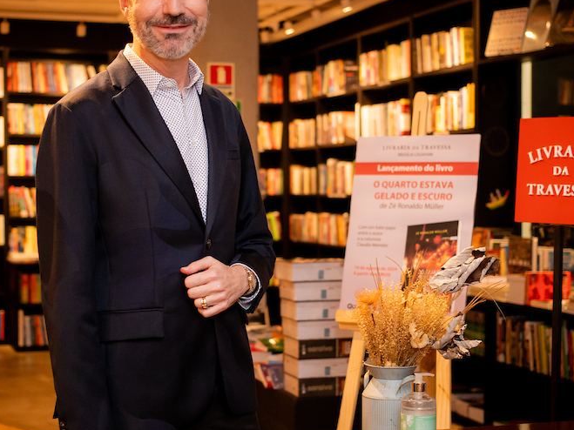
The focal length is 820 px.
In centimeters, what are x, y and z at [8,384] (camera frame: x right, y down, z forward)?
(-201, 122, 586)

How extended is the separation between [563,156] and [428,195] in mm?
445

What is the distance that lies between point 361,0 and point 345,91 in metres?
0.93

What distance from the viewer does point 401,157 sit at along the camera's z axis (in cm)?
289

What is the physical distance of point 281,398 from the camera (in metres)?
3.27

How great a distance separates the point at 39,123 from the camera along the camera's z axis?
24.7 feet

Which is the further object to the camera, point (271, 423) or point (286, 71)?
point (286, 71)

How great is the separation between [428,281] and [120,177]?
0.76 meters

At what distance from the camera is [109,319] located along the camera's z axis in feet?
4.40

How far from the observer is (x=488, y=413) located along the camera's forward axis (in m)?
4.85

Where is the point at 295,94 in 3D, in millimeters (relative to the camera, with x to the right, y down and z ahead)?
(82, -1183, 8104)

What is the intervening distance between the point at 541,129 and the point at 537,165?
0.12 meters

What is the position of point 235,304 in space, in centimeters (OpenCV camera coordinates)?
(-9, 16, 150)

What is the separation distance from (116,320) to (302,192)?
6.69 meters

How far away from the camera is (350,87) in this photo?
6995 millimetres

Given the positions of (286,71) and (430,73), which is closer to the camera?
(430,73)

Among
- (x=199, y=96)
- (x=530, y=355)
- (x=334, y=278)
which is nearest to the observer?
(x=199, y=96)

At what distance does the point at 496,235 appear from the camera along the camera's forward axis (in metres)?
5.29

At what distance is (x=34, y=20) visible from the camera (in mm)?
7639

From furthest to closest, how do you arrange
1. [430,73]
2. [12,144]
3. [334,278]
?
[12,144]
[430,73]
[334,278]

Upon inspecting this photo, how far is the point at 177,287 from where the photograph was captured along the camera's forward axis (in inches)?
54.0

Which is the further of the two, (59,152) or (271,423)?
(271,423)

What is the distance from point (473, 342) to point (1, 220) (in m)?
6.41
